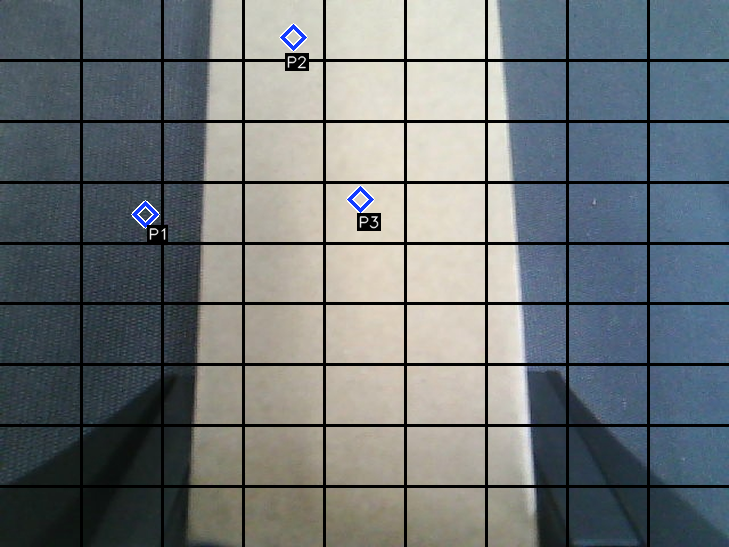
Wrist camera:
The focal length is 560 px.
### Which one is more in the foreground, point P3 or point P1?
Point P3.

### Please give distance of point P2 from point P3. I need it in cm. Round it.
3 centimetres.

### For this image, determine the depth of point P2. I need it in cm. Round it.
10 centimetres.

